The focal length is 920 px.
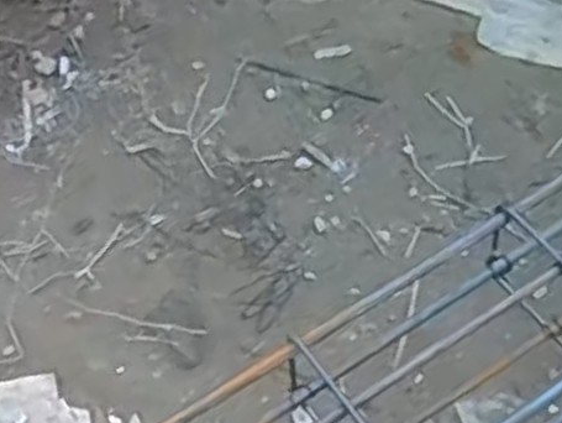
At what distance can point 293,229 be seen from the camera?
3.348 feet

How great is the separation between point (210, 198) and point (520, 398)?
40.7 centimetres

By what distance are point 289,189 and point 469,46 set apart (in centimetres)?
31.0

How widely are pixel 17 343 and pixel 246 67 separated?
442mm

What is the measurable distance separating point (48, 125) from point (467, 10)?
549mm

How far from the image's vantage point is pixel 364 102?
3.677 feet

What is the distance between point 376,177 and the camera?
105.9 cm

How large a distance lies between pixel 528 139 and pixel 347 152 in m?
0.211

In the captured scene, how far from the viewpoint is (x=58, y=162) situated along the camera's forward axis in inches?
43.43

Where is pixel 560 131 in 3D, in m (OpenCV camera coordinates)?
(0.325, -0.093, 1.059)

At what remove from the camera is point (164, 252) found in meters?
1.008

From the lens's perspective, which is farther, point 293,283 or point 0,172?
point 0,172

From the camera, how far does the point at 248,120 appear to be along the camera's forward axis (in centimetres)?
112.2

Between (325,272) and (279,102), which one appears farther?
(279,102)

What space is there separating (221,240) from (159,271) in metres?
0.075

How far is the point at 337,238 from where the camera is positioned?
1.015m

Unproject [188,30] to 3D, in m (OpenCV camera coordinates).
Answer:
(-0.120, -0.236, 1.207)

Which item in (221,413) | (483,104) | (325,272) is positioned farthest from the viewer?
(483,104)

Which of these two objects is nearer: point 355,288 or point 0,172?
point 355,288

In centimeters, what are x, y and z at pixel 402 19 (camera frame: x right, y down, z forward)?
(15.9, -25.1, 119.9)

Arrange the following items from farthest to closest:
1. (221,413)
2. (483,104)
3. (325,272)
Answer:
(483,104) → (325,272) → (221,413)

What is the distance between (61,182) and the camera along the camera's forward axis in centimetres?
108.6

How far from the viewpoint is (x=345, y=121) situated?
3.639 ft
